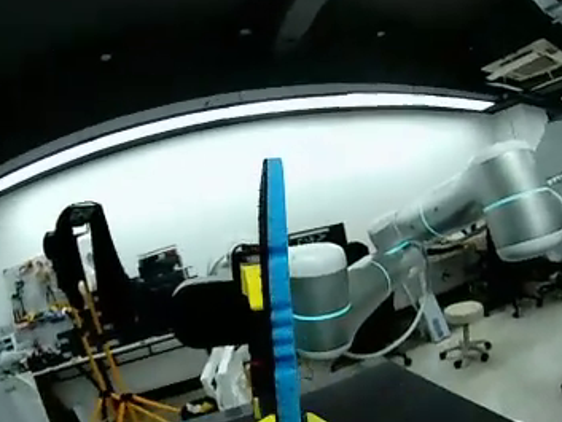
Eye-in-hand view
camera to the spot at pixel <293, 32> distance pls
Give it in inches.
108 inches
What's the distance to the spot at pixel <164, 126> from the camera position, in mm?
2914 millimetres
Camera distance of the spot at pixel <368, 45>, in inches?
137 inches
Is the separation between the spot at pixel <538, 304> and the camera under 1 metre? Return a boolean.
false
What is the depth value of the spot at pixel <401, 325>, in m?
3.26 metres
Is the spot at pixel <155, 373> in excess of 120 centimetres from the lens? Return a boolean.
true
